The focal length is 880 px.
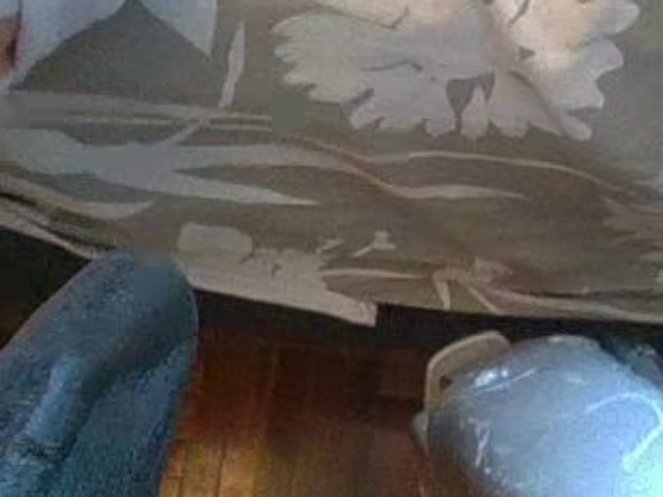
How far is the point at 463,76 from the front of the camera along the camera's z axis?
0.264 meters

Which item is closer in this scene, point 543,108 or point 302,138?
point 543,108

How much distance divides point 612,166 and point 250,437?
398 millimetres

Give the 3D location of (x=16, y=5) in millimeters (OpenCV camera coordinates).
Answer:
(-74, -57, 214)

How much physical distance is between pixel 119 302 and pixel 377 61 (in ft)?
0.630

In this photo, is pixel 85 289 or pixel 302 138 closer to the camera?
pixel 85 289

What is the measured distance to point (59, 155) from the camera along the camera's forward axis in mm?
336

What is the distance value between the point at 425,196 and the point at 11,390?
0.897 feet

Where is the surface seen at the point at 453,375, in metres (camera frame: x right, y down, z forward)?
(0.041, 0.043, 0.292)

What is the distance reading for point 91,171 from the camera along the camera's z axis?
34.4cm

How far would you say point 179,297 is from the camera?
0.098m

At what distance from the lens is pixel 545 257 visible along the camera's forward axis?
36.3 centimetres

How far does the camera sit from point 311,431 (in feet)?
2.016

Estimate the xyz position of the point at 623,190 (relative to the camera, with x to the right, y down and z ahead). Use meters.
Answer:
(0.103, -0.021, 0.302)

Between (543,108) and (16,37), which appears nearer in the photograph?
(16,37)

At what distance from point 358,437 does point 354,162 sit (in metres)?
0.333

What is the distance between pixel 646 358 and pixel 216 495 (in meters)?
0.412

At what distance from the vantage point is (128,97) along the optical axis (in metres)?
0.297

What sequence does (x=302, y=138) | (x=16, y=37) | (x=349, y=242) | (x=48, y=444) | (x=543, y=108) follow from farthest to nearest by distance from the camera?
(x=349, y=242)
(x=302, y=138)
(x=543, y=108)
(x=16, y=37)
(x=48, y=444)

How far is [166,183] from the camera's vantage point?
1.148 feet

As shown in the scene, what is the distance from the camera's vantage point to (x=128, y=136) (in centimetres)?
32.0

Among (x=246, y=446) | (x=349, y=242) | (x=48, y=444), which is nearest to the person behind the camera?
(x=48, y=444)

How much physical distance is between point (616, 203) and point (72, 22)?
192 mm
